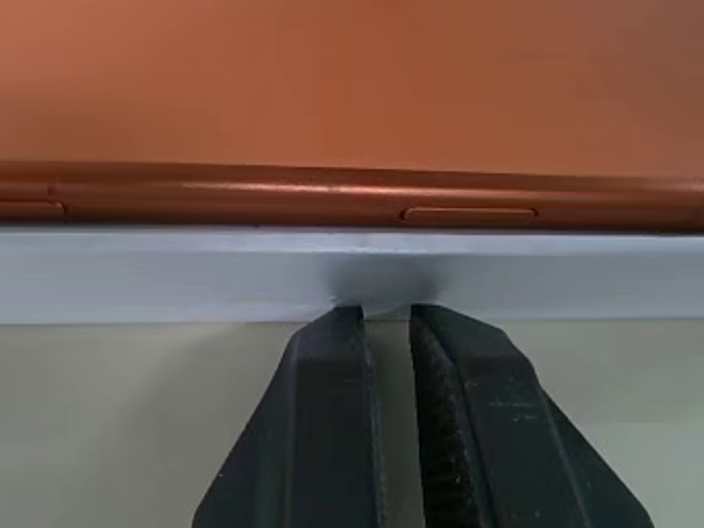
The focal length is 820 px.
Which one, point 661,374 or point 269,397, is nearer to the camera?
point 269,397

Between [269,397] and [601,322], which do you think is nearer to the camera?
[269,397]

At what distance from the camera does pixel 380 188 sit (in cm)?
8.7

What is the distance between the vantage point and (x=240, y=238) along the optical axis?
85mm

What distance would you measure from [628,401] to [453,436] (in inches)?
1.91

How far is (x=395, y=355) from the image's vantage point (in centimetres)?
10.2

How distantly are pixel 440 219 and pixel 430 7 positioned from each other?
2.9 cm

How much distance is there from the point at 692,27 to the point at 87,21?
3.15 inches

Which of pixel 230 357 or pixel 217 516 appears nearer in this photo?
pixel 217 516

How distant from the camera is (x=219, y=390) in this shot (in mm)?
99

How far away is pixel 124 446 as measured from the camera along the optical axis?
92mm

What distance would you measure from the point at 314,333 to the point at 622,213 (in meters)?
0.040

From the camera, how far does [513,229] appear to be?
0.095 m

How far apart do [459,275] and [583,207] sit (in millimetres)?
16

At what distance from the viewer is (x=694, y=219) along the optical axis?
0.334 ft

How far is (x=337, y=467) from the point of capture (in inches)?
2.58

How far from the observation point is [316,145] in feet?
0.285

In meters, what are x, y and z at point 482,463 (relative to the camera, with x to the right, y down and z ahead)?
(0.010, 0.016, 0.066)

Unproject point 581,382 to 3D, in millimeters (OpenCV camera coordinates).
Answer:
(31, 16, 111)

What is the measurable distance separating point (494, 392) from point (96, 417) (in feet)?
0.154

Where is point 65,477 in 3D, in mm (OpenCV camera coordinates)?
(-32, 24, 89)
